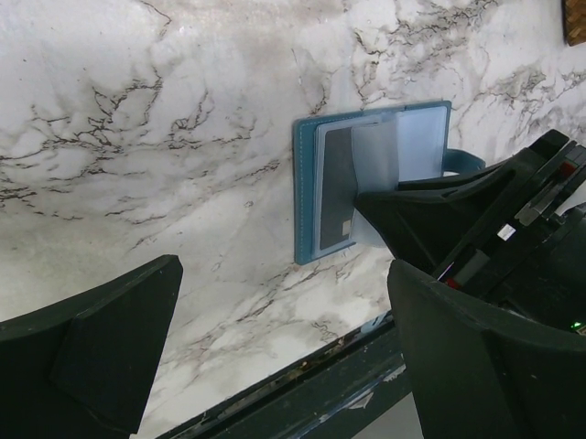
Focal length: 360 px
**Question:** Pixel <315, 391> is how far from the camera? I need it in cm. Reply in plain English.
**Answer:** Pixel <315, 391> is at a depth of 33.5 cm.

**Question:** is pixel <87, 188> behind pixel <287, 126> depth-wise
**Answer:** nope

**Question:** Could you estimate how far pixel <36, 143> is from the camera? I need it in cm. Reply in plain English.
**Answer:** The range from the camera to pixel <36, 143> is 15.1 cm.

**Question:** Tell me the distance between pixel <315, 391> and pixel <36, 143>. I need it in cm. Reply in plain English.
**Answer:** The actual distance between pixel <315, 391> and pixel <36, 143> is close to 29.6 cm.

